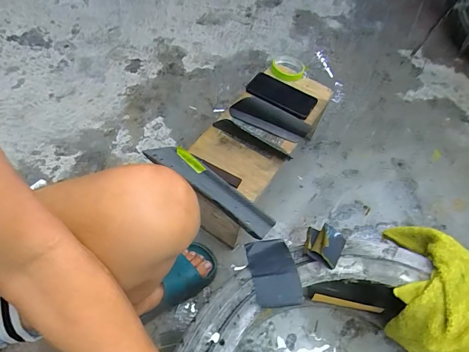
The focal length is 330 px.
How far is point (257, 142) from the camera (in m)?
0.695
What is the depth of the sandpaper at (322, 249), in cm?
52.9
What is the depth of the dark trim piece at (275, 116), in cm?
74.0
